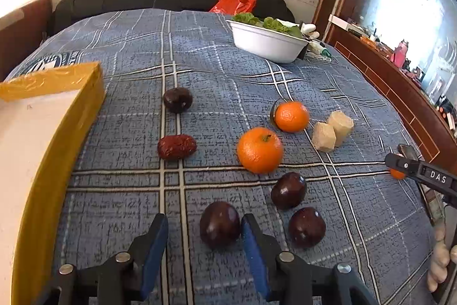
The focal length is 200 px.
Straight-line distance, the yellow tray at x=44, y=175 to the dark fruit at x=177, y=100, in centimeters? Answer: 13.2cm
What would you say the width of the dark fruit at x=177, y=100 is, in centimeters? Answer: 2.8cm
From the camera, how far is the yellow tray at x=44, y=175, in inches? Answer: 3.6in
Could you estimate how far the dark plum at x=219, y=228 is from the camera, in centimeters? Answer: 10.8cm
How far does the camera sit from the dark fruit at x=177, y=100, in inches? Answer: 7.1in
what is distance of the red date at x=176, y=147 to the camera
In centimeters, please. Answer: 14.8cm
